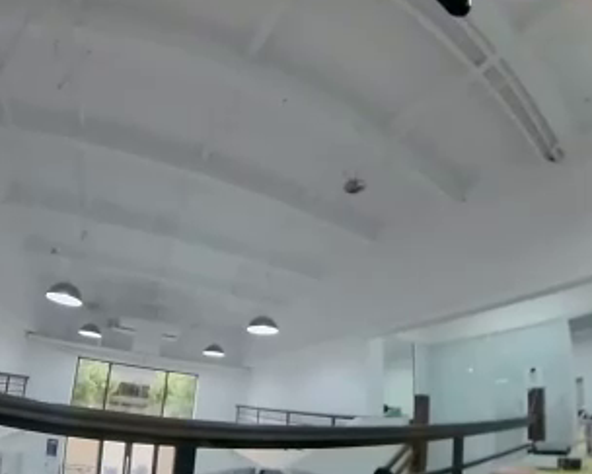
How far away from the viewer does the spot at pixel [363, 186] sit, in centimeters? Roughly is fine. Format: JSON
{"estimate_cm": 281}
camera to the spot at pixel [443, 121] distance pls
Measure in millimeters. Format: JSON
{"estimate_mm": 3053}
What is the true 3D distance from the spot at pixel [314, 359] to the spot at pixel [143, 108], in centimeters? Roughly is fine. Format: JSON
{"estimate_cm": 520}
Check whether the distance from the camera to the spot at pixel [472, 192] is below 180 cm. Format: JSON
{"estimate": false}
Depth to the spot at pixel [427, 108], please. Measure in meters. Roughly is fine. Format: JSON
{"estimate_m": 2.94}
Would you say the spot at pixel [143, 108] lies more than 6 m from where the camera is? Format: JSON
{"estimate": false}
